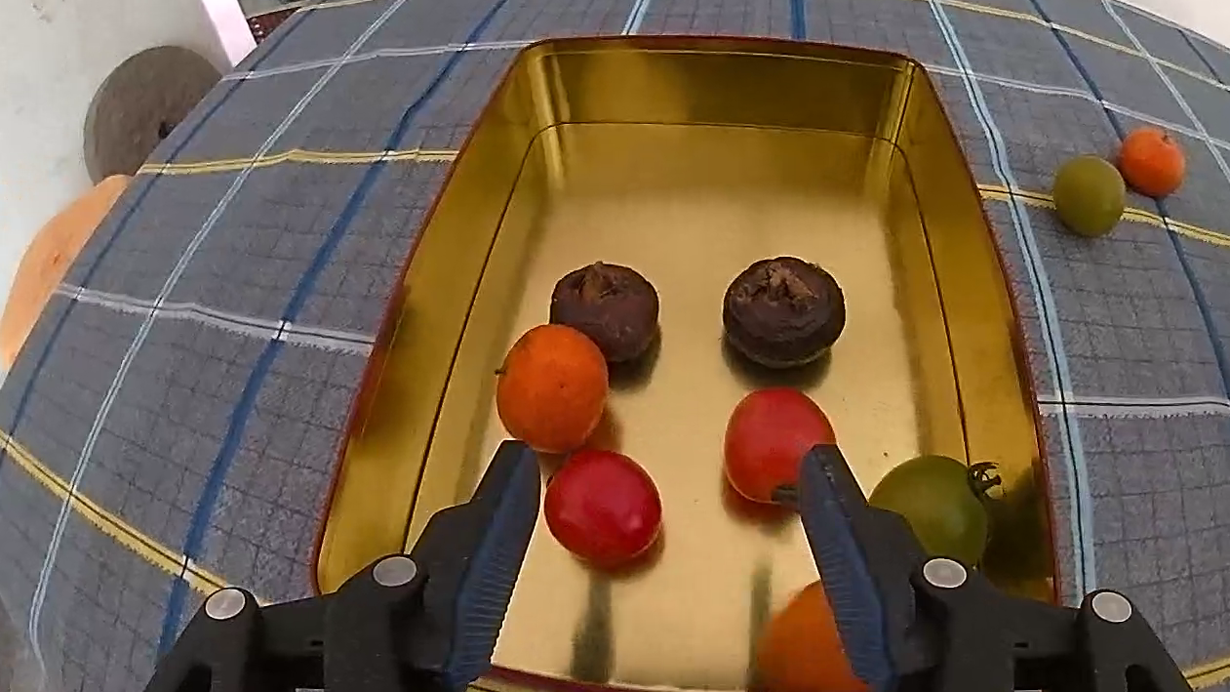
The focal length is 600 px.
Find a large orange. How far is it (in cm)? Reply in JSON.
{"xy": [552, 388], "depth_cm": 16.0}
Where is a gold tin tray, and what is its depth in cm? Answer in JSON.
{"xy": [682, 159], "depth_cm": 26.1}
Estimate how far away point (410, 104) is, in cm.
30.7
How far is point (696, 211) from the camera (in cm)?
24.3
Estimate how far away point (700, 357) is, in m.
0.20
